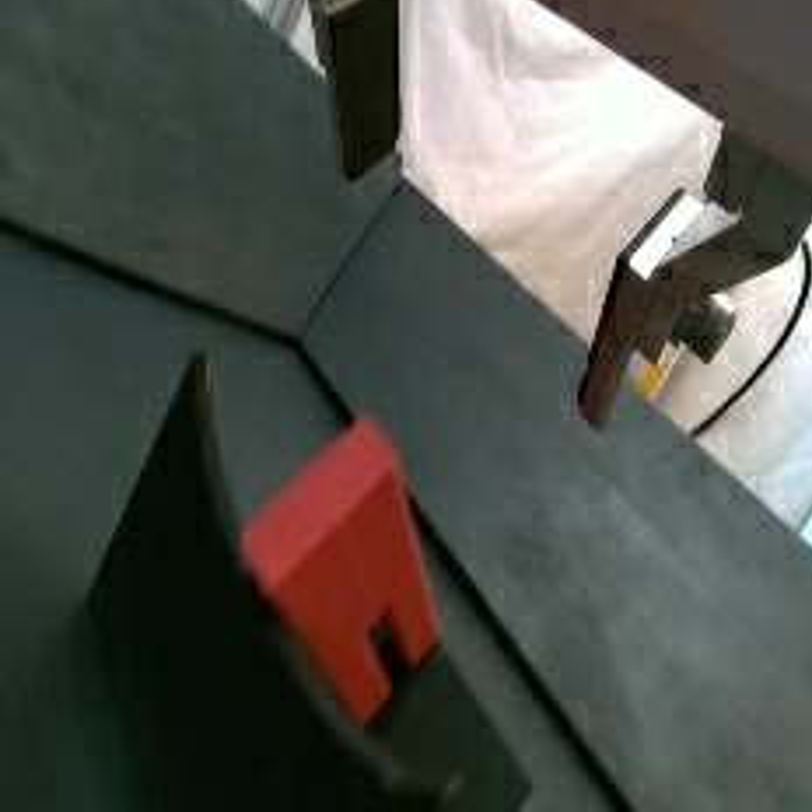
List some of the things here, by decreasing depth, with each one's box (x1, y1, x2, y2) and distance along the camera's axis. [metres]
red block: [242, 416, 438, 724]; 0.142 m
black curved holder: [88, 357, 525, 812]; 0.139 m

